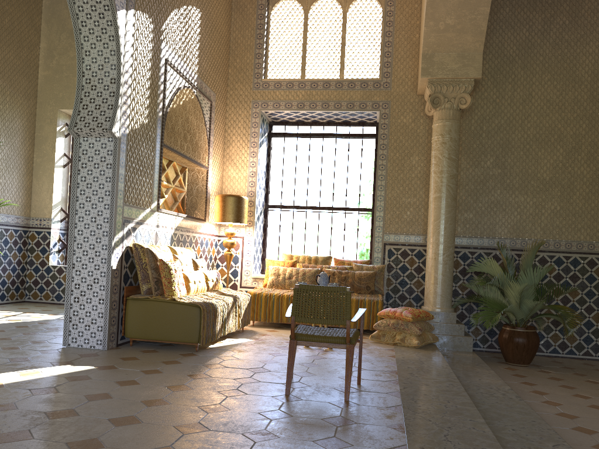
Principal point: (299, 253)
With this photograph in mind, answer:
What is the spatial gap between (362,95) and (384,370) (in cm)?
718

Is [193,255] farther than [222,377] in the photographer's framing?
Yes

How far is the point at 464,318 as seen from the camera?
11544 mm

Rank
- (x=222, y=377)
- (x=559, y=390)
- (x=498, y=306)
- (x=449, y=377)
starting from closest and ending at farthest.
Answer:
(x=222, y=377)
(x=449, y=377)
(x=559, y=390)
(x=498, y=306)

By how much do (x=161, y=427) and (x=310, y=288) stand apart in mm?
2105

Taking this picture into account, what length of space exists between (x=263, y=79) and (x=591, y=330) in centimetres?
926

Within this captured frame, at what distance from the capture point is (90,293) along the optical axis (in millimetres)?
7576

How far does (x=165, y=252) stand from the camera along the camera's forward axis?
27.9 ft

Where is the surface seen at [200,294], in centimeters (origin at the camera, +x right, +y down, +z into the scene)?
(-169, 70, 884)

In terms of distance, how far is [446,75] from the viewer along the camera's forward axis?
34.8ft

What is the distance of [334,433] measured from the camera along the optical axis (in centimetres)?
444

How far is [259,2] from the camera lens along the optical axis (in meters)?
12.4

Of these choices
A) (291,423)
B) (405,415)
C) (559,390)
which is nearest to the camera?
(291,423)

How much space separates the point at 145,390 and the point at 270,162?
28.8ft

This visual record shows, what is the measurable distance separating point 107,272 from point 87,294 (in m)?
0.46

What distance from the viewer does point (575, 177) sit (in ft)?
36.8

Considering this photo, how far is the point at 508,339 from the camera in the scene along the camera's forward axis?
9.94m

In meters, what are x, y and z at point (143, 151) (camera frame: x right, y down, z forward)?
(-2.52, -1.65, 8.39)

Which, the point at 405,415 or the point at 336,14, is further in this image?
the point at 336,14

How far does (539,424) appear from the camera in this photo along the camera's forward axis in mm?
5652

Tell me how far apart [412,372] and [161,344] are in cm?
392

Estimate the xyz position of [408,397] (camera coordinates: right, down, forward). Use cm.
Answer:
(121, 161, 576)

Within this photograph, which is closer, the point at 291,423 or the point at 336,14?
the point at 291,423
